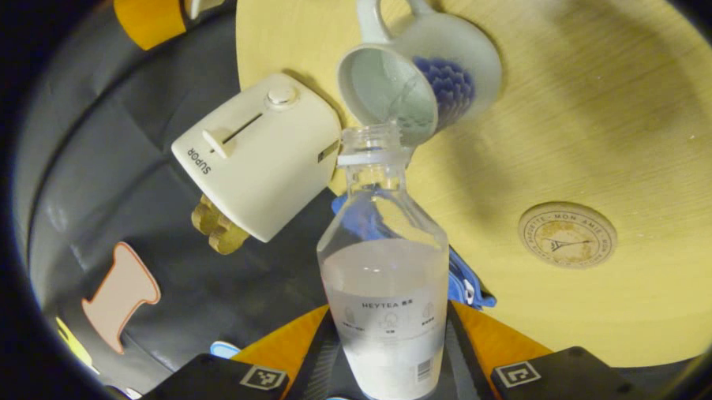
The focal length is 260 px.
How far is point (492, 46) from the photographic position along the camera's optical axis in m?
0.110

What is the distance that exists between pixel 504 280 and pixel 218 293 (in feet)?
1.545

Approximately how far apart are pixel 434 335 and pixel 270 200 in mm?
218

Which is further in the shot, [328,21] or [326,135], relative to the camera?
[326,135]

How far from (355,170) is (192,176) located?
0.183 m

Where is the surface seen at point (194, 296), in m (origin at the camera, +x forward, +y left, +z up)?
(0.337, 0.282, -0.182)

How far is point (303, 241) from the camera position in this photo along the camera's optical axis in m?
0.427

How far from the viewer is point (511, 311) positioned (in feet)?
1.308

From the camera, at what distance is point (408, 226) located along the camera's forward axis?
0.102 metres

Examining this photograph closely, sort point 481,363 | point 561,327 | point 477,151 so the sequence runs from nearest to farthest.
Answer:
1. point 481,363
2. point 477,151
3. point 561,327

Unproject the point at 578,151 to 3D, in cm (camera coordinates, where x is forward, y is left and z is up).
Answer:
(12.6, -15.8, 4.1)

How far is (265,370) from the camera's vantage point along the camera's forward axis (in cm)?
6.9

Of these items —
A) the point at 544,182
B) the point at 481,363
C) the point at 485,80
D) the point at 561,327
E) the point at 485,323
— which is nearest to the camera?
the point at 481,363

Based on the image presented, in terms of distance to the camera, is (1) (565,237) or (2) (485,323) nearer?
(2) (485,323)

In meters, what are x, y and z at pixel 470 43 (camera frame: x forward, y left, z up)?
(0.105, -0.061, 0.101)

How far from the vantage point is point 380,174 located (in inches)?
4.10

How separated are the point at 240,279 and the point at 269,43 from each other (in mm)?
408

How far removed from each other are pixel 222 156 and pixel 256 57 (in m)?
0.221

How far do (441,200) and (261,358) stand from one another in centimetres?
26.4

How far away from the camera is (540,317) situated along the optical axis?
0.345 meters

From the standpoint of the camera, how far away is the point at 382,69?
5.54 inches

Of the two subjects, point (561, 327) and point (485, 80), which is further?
point (561, 327)

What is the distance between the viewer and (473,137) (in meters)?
0.192
